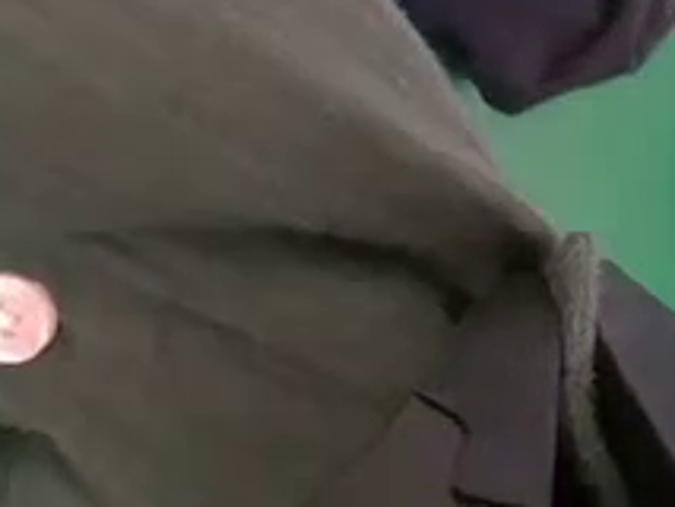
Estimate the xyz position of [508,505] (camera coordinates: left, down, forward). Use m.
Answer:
(-0.010, 0.014, 0.059)

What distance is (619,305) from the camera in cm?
8.9

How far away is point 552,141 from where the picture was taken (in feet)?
1.04

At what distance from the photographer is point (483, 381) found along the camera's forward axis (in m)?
0.07

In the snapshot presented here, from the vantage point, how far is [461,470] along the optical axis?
0.06m

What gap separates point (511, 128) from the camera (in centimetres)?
31.1

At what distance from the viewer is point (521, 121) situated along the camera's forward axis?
0.31 metres

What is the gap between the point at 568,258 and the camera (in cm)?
10.1

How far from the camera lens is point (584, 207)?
0.32 m

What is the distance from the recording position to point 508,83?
0.26m
